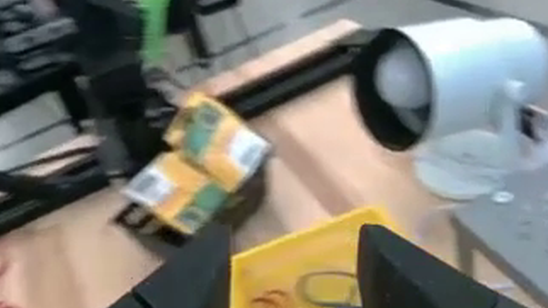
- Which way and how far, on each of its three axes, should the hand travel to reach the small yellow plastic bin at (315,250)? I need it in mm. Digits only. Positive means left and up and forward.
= -54, -199, +334
